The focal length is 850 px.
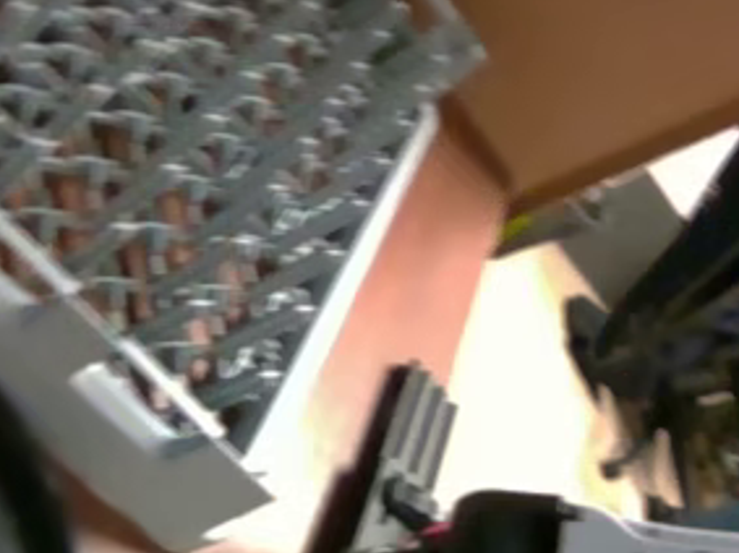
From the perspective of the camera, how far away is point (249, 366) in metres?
0.529

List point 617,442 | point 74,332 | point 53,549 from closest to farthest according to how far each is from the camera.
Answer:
point 74,332
point 53,549
point 617,442

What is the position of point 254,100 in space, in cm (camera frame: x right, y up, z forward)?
(-8.5, 12.8, 62.4)

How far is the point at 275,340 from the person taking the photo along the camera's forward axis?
1.840 ft

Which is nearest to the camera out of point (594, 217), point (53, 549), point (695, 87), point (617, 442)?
point (53, 549)

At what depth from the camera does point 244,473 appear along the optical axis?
15.56 inches

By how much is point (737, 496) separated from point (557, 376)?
2.004ft

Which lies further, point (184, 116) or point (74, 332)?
point (184, 116)

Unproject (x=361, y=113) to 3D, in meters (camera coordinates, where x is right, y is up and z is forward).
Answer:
(-0.008, 0.135, 0.715)

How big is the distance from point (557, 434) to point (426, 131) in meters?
1.902

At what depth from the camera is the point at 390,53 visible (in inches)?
29.53

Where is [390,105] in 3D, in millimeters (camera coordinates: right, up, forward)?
(16, 142, 720)

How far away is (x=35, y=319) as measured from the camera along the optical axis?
37.0 cm

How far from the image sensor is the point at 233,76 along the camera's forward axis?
61.3 cm

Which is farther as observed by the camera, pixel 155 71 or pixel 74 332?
pixel 155 71

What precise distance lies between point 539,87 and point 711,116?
164 mm

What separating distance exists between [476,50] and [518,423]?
5.756 ft

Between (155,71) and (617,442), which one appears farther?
(617,442)

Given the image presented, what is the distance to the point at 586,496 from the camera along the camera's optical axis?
8.230ft

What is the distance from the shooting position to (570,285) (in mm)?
2937

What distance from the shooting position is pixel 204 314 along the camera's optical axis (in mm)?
517

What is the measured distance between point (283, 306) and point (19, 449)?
21.1 centimetres

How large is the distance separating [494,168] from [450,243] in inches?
6.16
